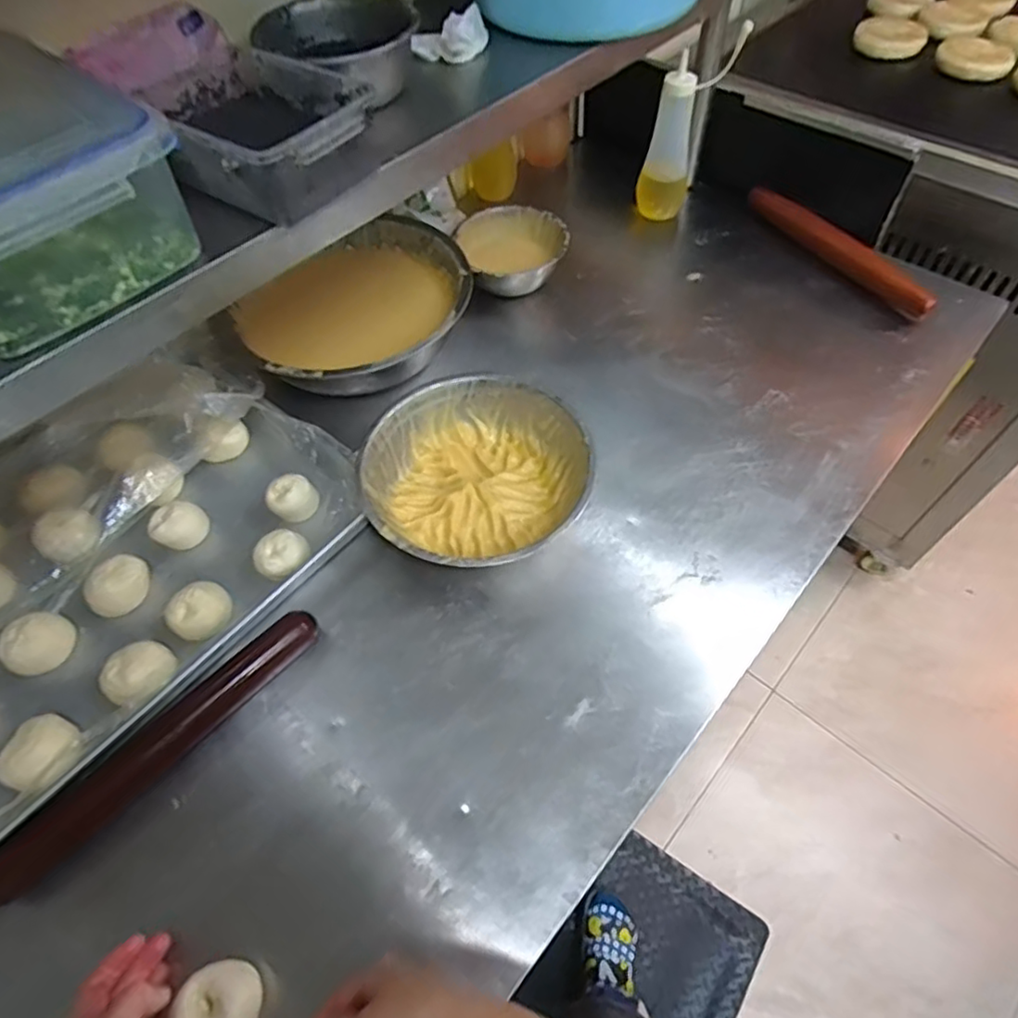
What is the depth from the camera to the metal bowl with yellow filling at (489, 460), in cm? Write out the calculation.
Edge pixels: (357, 470), (592, 470)
Real span parallel to the image plane ≈ 26.3 cm
Span in pixels = 592 − 357 = 235 px
Focal length ≈ 620 px
Distance = focal length × real span ÷ span in pixels = 620 × 26.3 ÷ 235 = 69.4 cm
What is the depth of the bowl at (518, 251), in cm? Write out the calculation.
Edge pixels: (454, 240), (569, 240)
Real span parallel to the image plane ≈ 17.1 cm
Span in pixels = 569 − 454 = 115 px
Distance = focal length × real span ÷ span in pixels = 620 × 17.1 ÷ 115 = 92.2 cm
